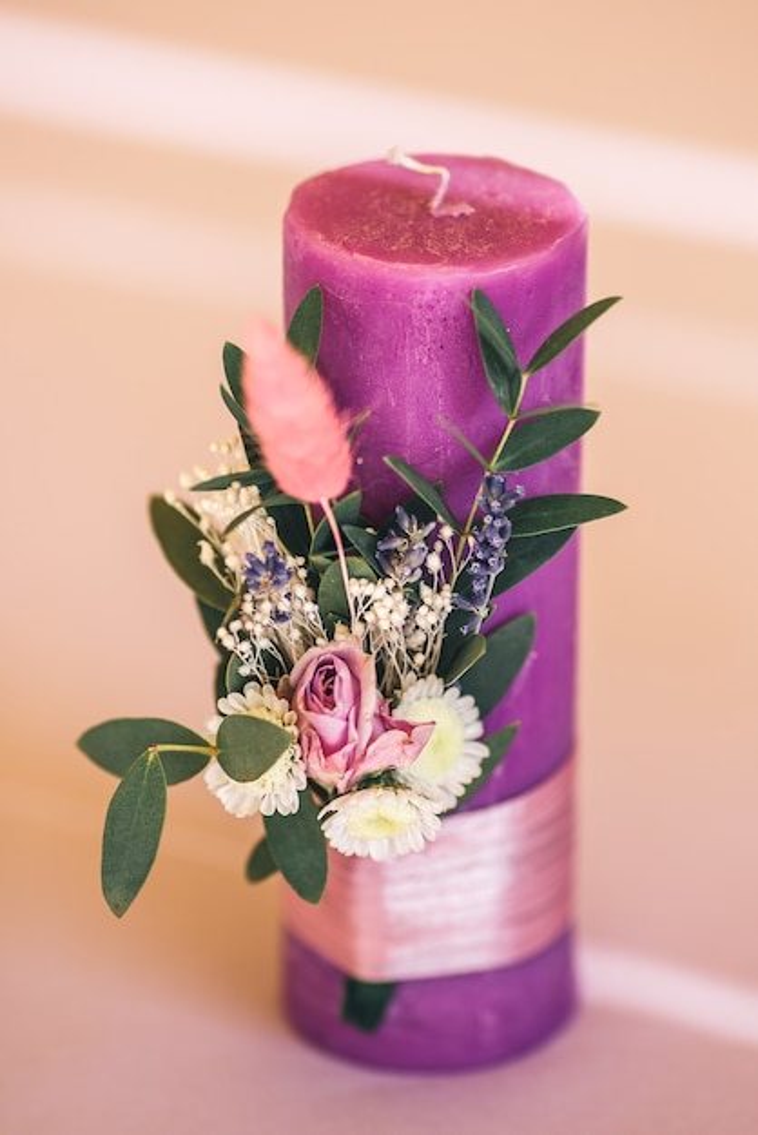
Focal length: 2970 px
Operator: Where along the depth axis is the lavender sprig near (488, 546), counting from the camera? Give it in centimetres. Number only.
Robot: 65
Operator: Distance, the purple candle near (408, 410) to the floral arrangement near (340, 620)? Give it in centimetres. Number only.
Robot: 5
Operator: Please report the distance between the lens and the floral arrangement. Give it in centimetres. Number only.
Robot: 66
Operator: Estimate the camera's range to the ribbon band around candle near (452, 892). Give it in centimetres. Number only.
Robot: 71
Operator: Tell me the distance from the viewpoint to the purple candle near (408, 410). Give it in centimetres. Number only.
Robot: 66
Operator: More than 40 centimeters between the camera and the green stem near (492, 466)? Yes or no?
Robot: Yes
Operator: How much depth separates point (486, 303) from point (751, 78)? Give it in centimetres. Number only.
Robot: 30
